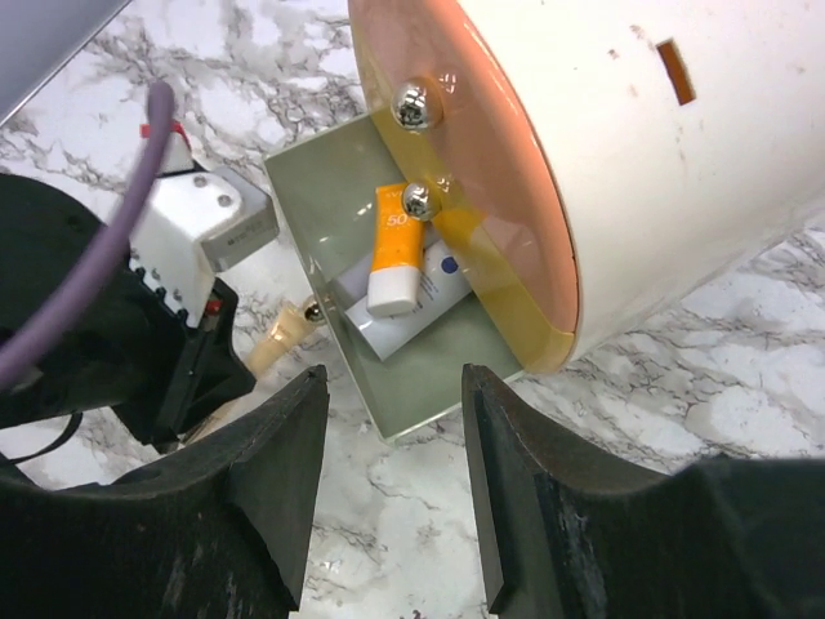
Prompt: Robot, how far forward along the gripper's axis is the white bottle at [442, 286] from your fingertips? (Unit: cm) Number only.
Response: 16

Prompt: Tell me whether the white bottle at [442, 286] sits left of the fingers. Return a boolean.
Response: false

